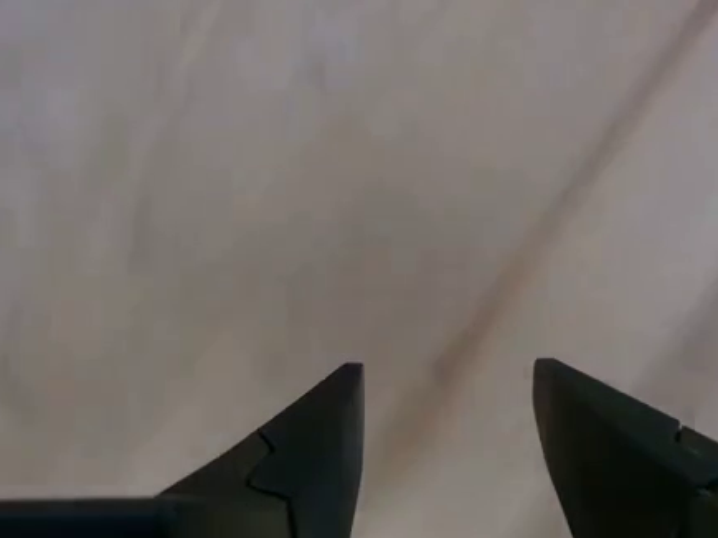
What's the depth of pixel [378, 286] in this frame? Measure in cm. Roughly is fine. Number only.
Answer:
13
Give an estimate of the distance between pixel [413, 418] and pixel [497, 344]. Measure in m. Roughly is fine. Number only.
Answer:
0.03
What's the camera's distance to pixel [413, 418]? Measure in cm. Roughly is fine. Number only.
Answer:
13
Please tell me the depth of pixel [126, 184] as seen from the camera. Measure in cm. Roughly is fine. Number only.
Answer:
12
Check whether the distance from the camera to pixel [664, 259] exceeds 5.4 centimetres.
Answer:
Yes
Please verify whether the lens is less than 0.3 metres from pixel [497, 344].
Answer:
Yes
